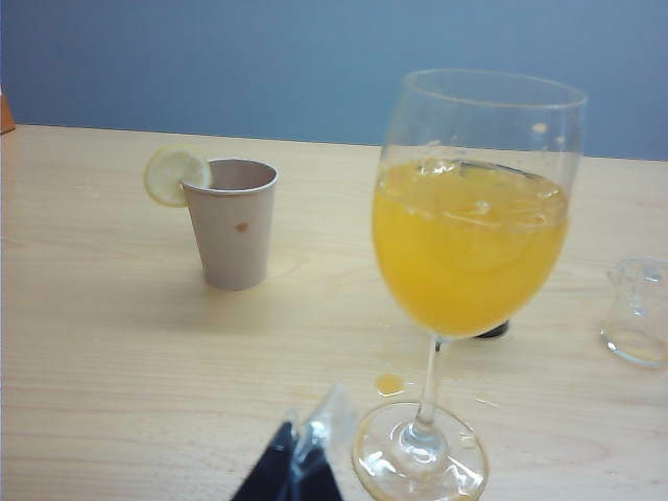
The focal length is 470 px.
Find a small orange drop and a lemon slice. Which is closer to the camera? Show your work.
Small orange drop: pixel (388, 385), depth: about 31.6 cm
Lemon slice: pixel (172, 175), depth: about 35.1 cm
Comparison: 31.6 < 35.1
Closer: small orange drop
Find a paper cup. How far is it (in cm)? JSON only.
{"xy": [235, 221], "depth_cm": 36.2}
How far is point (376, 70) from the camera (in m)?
0.719
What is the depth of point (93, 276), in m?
0.409
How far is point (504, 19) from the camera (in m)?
0.678
